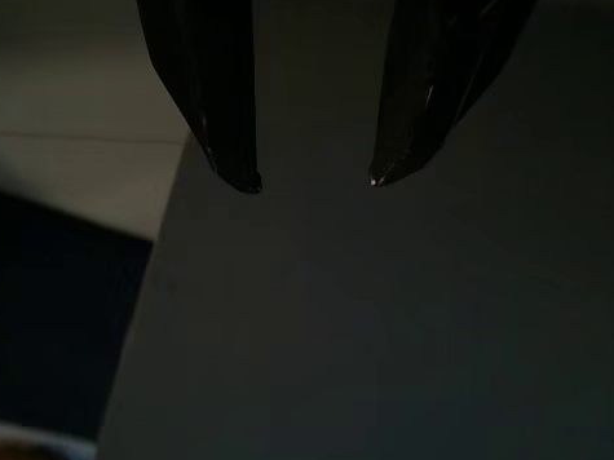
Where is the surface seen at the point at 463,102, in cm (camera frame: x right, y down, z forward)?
(2.3, -1.9, 7.9)

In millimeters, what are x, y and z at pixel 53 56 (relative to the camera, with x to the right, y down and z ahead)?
(-381, -262, 749)

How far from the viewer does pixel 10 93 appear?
0.775 meters

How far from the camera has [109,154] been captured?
840 mm

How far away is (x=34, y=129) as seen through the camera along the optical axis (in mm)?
809

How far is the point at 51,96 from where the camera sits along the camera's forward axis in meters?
0.780

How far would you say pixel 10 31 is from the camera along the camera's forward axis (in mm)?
731

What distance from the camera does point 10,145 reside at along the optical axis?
0.820 meters

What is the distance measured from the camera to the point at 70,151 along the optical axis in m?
0.833

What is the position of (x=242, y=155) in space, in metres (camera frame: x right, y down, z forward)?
(-0.012, -0.013, 0.091)

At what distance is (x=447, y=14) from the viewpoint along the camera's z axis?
0.069 meters

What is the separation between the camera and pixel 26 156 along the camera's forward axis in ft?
2.737
